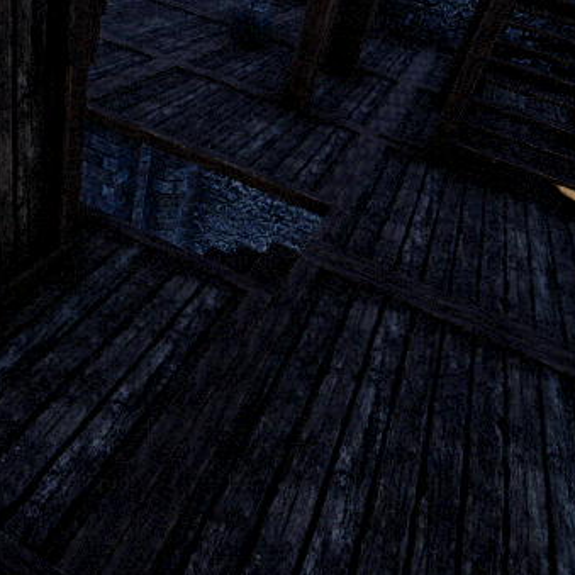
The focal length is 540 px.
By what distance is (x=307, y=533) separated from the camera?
2.74 meters

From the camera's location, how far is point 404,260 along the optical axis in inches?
188

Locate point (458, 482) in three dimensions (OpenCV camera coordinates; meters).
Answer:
(0.90, 1.02, 3.20)

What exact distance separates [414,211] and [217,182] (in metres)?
11.7

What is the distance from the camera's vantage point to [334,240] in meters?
4.74

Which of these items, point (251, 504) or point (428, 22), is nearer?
point (251, 504)

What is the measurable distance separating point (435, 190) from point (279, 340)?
3266 mm

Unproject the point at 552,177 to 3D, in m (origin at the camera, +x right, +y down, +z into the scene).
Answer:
(2.95, -1.29, 6.33)

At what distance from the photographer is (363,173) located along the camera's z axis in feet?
19.2

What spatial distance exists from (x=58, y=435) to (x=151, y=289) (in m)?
1.21

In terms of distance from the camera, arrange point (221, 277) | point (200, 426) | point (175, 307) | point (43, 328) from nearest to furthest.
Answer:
1. point (200, 426)
2. point (43, 328)
3. point (175, 307)
4. point (221, 277)

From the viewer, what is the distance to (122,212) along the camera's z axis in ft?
21.2

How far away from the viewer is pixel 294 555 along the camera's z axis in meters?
2.63

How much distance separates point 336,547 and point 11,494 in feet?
4.89

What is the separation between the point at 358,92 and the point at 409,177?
105 inches

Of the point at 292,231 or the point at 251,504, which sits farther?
the point at 292,231

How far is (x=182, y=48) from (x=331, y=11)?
9.10 ft

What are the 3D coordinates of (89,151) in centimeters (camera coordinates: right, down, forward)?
(-226, -155, 581)

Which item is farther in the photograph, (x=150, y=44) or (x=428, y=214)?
(x=150, y=44)

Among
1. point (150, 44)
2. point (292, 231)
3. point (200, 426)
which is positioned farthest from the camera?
point (292, 231)

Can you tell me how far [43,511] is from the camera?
242 centimetres

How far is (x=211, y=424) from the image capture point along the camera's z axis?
2961mm

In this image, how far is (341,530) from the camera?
279 cm
